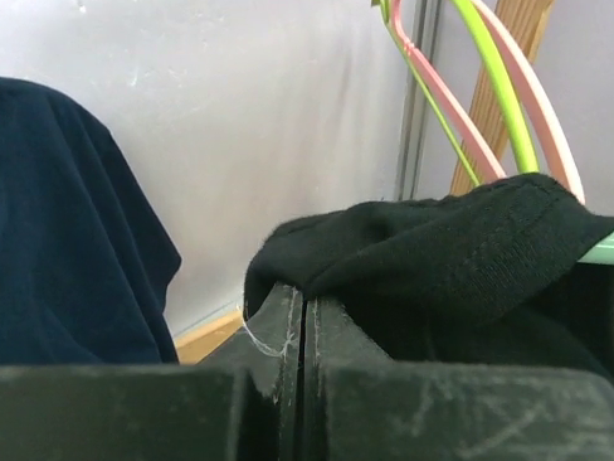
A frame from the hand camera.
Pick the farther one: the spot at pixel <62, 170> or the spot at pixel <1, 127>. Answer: spot at pixel <62, 170>
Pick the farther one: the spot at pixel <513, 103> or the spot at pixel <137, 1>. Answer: spot at pixel <137, 1>
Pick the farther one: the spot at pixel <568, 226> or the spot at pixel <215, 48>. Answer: spot at pixel <215, 48>
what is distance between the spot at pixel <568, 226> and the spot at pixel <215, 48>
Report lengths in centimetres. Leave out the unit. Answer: 49.3
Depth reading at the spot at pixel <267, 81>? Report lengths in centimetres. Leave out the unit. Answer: 60.0
